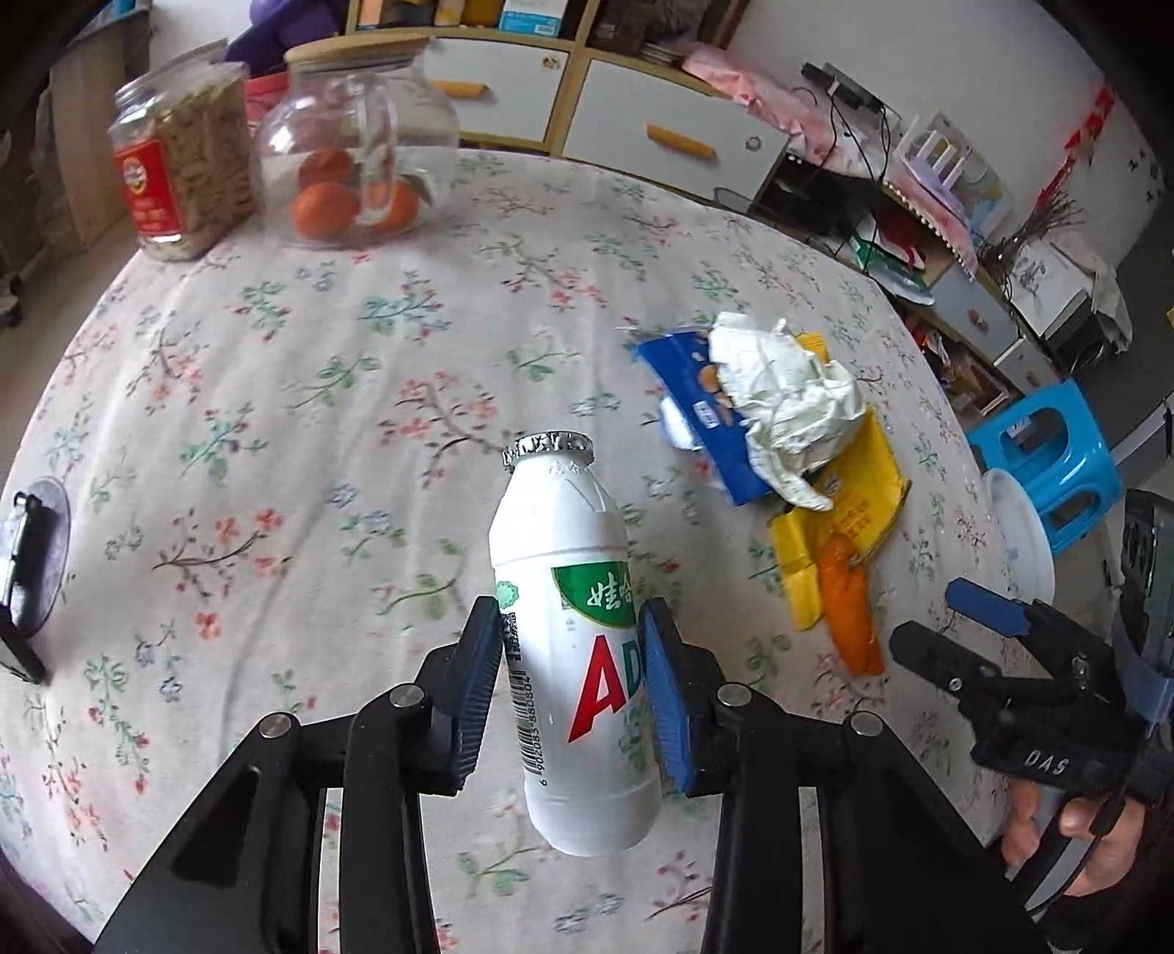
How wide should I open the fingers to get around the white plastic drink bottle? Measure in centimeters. 3.1 cm
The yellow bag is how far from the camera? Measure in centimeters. 20.1 cm
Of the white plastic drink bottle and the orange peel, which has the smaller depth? The white plastic drink bottle
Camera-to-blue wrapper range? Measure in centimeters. 18.6 cm
